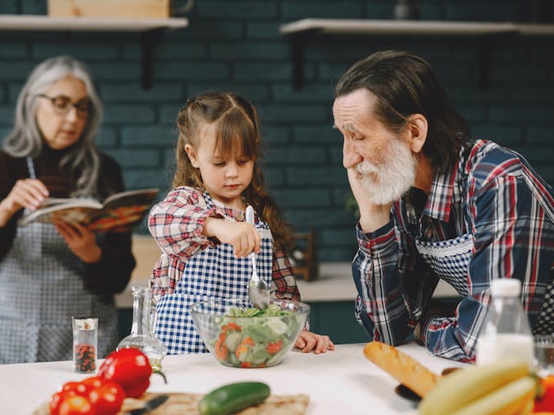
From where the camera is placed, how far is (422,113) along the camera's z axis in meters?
2.05

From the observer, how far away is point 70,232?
302cm

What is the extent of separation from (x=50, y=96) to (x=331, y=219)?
1.40 m

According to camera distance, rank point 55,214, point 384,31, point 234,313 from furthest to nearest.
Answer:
1. point 384,31
2. point 55,214
3. point 234,313

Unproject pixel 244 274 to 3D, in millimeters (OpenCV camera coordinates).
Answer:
(-83, 172, 2186)

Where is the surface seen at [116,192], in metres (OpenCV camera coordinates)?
(-0.63, -0.06, 3.34)

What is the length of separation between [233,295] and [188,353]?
0.87 feet

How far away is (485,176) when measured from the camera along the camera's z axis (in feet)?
6.24

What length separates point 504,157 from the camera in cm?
192

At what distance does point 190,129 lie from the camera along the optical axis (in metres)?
2.21

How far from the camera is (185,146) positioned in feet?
7.29

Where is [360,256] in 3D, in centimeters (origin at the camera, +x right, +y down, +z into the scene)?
(21, 12, 211)

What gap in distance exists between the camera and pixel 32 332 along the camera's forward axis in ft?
10.00

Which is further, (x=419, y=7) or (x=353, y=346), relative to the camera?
(x=419, y=7)

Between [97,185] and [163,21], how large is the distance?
0.70 m

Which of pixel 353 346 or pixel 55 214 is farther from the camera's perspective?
pixel 55 214

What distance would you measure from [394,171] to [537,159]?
2308mm

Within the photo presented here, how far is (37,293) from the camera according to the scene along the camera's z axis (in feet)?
10.1

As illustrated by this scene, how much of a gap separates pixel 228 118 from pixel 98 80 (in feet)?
5.52

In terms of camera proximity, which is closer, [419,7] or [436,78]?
[436,78]

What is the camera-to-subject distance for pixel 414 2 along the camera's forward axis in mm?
3776

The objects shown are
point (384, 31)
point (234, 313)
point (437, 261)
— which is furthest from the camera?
point (384, 31)

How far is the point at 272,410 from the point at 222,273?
2.48ft
